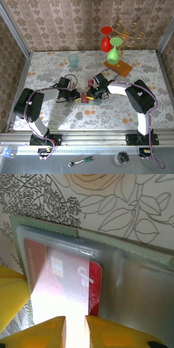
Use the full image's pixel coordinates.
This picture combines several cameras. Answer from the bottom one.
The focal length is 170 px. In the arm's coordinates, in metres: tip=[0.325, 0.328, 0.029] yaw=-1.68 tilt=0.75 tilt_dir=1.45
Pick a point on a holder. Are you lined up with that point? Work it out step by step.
Holder: at (46, 225)
Spot straight below the gripper: (82, 318)
Offset right in the picture: about -0.035 m
Offset up in the picture: about 0.046 m
Picture right, in the arm's axes = (cos(yaw), sin(yaw)) = (cos(-1.68), sin(-1.68)) = (-0.109, -0.994)
Picture up, in the arm's axes = (-sin(yaw), cos(yaw)) = (0.994, -0.109)
Move = offset right * picture right + offset up * picture up = -0.035 * (-0.109, -0.994) + 0.046 * (0.994, -0.109) = (0.050, 0.030) m
New position = tip + move = (0.325, 0.328) + (0.050, 0.030) = (0.375, 0.358) m
Distance to move = sqrt(0.050^2 + 0.030^2) = 0.058 m
Lined up (within 0.02 m)? 0.058 >= 0.02, so no
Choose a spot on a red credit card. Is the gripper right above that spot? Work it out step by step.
Red credit card: at (63, 276)
Spot straight below the gripper: (82, 318)
Offset right in the picture: about -0.013 m
Offset up in the picture: about 0.023 m
Picture right, in the arm's axes = (cos(yaw), sin(yaw)) = (cos(-1.68), sin(-1.68)) = (-0.109, -0.994)
Picture up, in the arm's axes = (-sin(yaw), cos(yaw)) = (0.994, -0.109)
Move = offset right * picture right + offset up * picture up = -0.013 * (-0.109, -0.994) + 0.023 * (0.994, -0.109) = (0.024, 0.010) m
New position = tip + move = (0.325, 0.328) + (0.024, 0.010) = (0.349, 0.338) m
Distance to move = sqrt(0.024^2 + 0.010^2) = 0.026 m
Lined up (within 0.02 m)? 0.026 >= 0.02, so no
